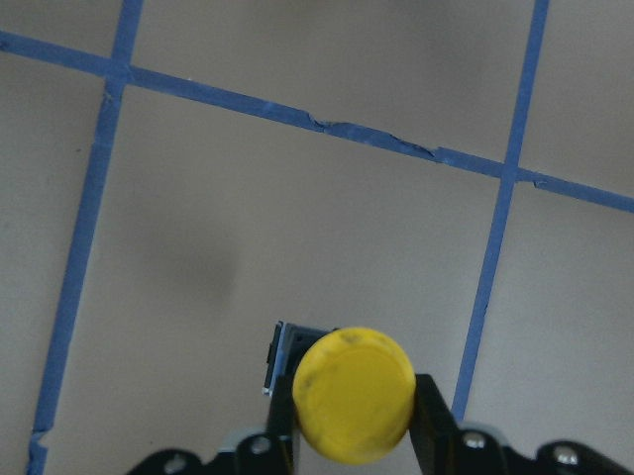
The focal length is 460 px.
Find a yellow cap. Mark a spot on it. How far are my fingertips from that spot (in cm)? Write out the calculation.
Where the fingertips would meet: at (353, 406), depth ~ 16.0 cm
Yellow cap: at (355, 380), depth ~ 14.0 cm
Forward = object depth - fingertip depth = 14.0 - 16.0 = -2.0 cm
Right of the fingertips ~ -0.1 cm
Down from the fingertips ~ -1.5 cm
Distance = sqrt(forward**2 + right**2 + down**2) = sqrt((-2.0)**2 + (-0.1)**2 + (-1.5)**2) = 2.5 cm
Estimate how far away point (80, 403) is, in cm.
25.0
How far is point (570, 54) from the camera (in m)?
0.30
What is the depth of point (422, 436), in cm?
13.9
